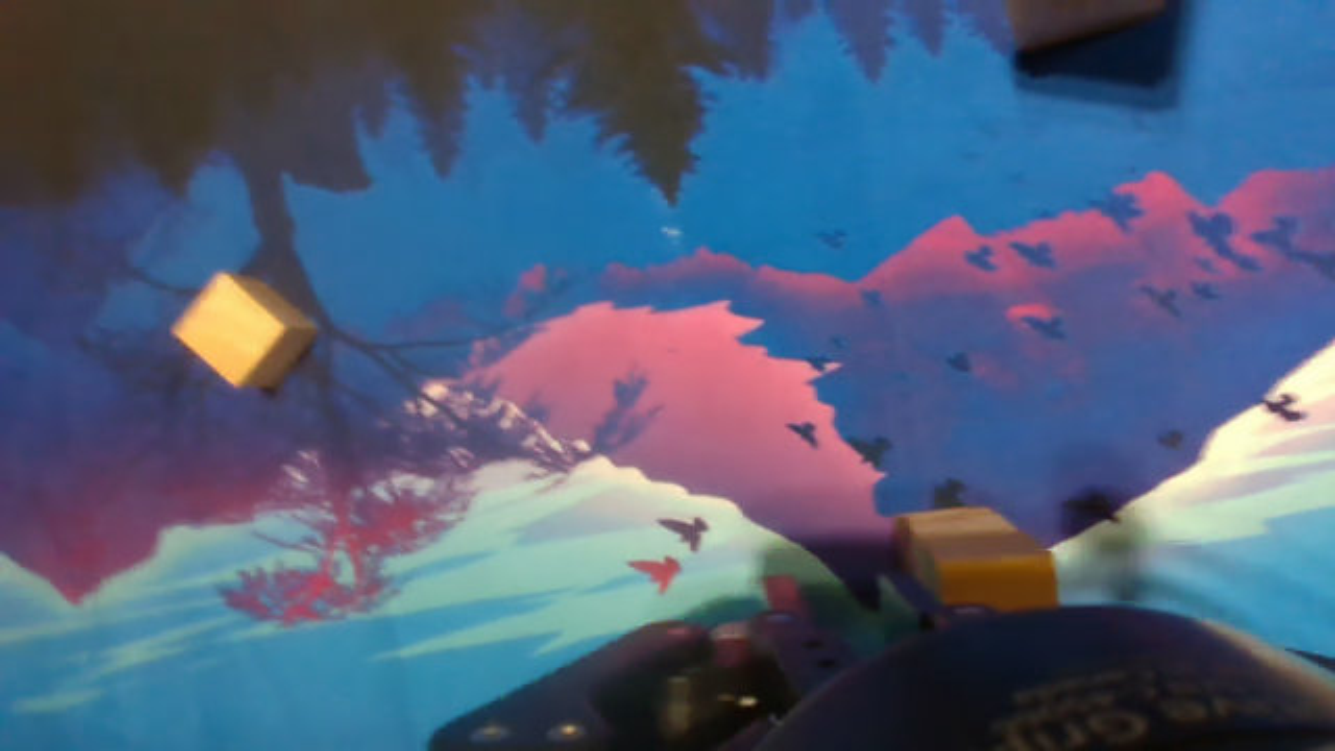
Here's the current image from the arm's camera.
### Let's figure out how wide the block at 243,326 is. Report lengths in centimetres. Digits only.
4.1

